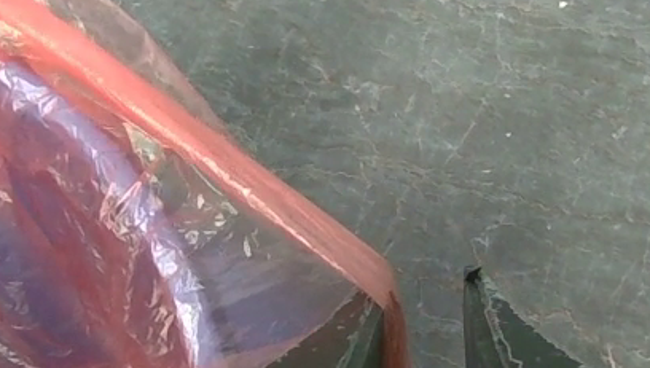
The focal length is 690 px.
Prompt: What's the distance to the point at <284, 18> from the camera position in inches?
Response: 18.6 inches

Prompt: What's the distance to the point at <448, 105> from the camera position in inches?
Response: 16.8 inches

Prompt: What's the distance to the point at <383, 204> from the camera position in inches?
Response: 16.4 inches

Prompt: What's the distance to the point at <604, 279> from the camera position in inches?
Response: 14.7 inches

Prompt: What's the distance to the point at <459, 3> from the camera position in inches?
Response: 17.5 inches

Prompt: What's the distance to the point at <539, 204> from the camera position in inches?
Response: 15.5 inches

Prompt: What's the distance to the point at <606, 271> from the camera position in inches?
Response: 14.7 inches

